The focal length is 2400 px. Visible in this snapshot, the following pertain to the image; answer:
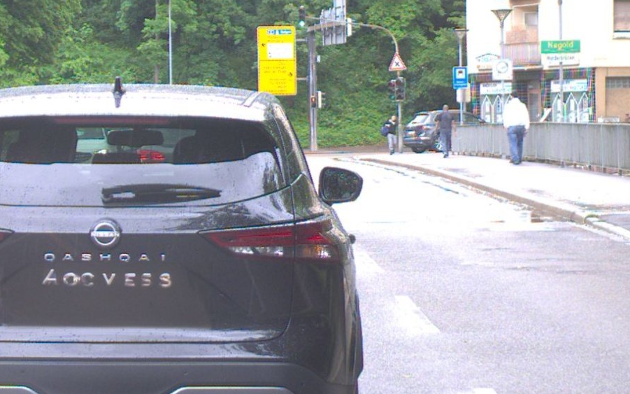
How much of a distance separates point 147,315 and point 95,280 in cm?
21

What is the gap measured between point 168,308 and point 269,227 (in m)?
0.43

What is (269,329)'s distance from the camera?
8.02 metres

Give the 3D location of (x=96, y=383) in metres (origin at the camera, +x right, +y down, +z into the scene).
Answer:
(-0.73, 0.62, 7.99)

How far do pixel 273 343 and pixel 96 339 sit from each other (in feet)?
1.93

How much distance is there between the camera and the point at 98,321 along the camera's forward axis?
792 cm

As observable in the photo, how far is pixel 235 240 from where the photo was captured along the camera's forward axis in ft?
26.0

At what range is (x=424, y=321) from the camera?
682 inches

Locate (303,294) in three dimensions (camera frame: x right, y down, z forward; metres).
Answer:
(-0.04, 0.32, 8.02)

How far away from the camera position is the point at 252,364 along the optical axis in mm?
7996

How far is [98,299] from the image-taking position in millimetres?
7956

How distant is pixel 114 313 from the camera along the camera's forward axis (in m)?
7.93

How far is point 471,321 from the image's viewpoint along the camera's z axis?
17346mm

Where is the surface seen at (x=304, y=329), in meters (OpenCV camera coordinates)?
(-0.04, 0.44, 7.96)

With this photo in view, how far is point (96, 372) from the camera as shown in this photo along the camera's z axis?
796cm
